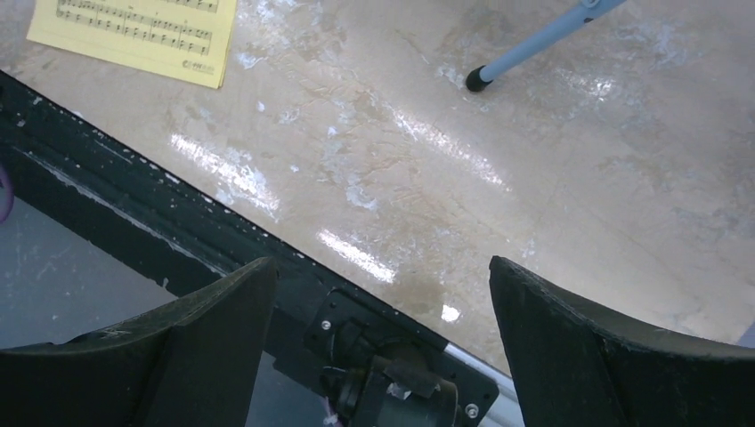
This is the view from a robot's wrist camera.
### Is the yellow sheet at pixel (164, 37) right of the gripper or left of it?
Left

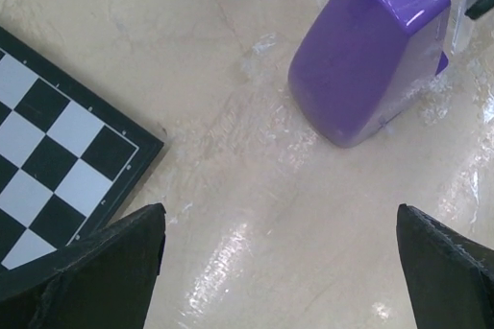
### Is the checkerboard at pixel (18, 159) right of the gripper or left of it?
Left

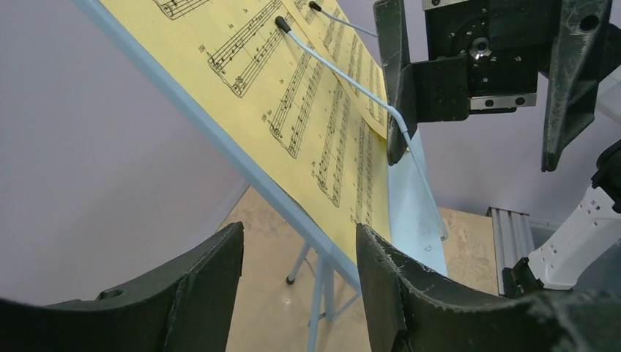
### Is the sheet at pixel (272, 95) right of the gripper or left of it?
Left

